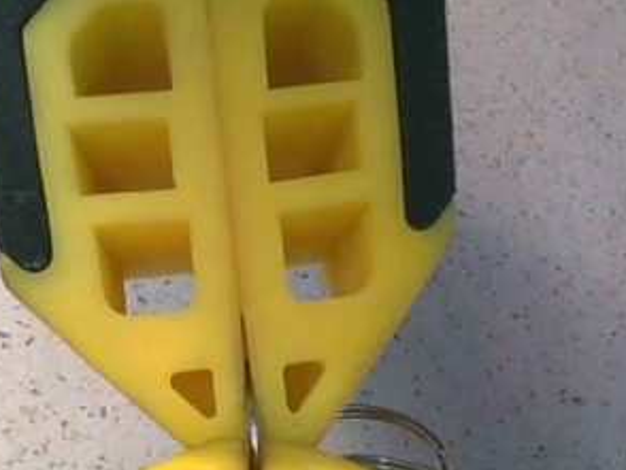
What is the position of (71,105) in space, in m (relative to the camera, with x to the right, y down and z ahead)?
(-0.026, -0.014, 0.086)

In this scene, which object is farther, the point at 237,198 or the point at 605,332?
the point at 605,332

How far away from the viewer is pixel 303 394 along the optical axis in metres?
0.10

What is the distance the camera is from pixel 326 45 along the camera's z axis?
0.10 meters

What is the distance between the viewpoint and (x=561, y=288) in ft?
1.25

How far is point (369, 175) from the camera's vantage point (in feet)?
0.31

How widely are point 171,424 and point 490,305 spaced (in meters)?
0.29

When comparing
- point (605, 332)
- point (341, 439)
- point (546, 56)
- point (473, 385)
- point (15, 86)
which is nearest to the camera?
point (15, 86)

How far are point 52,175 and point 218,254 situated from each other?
0.065ft

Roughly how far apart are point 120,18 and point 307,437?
5.1 centimetres

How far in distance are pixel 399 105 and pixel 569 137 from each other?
37.2cm

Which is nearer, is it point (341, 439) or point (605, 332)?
point (341, 439)

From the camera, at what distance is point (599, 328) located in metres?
0.38

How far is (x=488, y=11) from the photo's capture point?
19.12 inches

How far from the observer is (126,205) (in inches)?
3.51

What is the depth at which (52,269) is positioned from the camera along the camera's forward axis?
0.09 meters

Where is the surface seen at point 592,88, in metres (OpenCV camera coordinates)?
(0.154, -0.082, 0.469)

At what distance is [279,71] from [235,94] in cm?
1.2

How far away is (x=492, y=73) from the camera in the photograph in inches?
17.88

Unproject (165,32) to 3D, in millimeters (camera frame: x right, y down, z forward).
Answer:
(-16, -22, 87)

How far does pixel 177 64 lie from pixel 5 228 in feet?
0.08

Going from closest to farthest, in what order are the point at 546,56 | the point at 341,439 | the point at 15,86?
the point at 15,86 → the point at 341,439 → the point at 546,56
